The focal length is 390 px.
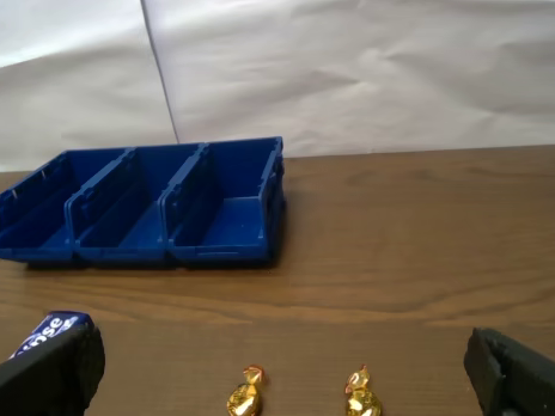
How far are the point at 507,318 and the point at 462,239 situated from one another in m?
0.11

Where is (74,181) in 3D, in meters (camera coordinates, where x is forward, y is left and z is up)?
(0.517, 0.264, 0.035)

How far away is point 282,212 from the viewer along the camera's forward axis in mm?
457

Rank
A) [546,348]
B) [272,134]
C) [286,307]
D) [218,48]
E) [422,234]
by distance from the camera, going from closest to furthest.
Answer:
1. [546,348]
2. [286,307]
3. [422,234]
4. [218,48]
5. [272,134]

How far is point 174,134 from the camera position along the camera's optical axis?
0.61 m

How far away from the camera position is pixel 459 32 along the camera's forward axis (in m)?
0.48

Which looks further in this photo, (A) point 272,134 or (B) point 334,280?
(A) point 272,134

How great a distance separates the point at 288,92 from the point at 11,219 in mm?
368

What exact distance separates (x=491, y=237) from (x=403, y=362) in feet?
0.61

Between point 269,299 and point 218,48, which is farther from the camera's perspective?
point 218,48

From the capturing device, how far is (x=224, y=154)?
47.9cm

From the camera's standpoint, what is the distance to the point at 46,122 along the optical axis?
2.099 ft

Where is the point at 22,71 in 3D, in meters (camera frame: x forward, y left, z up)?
(0.598, 0.384, 0.206)

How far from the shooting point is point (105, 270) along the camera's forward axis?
42.1 centimetres

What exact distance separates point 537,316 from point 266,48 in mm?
430

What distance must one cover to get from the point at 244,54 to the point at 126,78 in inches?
7.15

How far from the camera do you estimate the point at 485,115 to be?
21.11 inches

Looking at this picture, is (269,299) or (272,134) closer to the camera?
(269,299)

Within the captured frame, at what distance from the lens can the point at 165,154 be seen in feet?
1.63

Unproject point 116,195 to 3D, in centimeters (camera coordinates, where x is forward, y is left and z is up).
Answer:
(45.4, 18.4, 1.4)

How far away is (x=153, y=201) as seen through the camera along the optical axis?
524mm

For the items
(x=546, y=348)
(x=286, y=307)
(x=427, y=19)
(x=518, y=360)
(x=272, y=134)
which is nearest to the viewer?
(x=518, y=360)
